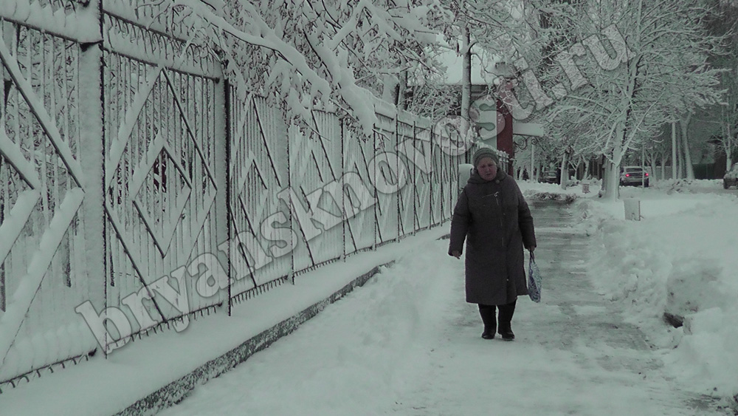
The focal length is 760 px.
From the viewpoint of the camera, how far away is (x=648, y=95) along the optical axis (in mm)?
32938

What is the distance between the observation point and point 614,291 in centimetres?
905

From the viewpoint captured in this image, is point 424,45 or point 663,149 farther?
point 663,149

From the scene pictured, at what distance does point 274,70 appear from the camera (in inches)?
205

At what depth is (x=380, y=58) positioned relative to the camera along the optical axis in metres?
7.04

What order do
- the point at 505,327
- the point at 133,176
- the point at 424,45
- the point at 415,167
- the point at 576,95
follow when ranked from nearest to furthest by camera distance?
the point at 133,176 → the point at 424,45 → the point at 505,327 → the point at 415,167 → the point at 576,95

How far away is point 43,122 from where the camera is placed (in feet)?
12.2

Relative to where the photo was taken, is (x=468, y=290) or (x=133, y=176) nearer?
(x=133, y=176)

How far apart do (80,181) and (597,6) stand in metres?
31.5

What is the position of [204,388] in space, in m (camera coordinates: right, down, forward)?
(-1.04, 1.13, 4.80)

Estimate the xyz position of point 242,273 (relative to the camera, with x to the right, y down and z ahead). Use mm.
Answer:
(-1049, 538, 6336)

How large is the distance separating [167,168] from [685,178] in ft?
198

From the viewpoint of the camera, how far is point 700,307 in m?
6.42

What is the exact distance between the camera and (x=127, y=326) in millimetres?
4570

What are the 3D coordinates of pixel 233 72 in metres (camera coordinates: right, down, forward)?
(-1.04, -1.03, 5.84)

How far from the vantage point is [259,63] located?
17.7 feet

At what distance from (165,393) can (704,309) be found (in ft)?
14.6

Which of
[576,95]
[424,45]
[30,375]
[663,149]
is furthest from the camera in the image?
[663,149]

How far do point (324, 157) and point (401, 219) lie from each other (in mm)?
4649

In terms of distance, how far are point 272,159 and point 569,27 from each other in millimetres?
27761

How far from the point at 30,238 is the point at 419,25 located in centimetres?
280

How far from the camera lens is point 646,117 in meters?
33.5

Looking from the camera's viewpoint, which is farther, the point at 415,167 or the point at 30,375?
the point at 415,167
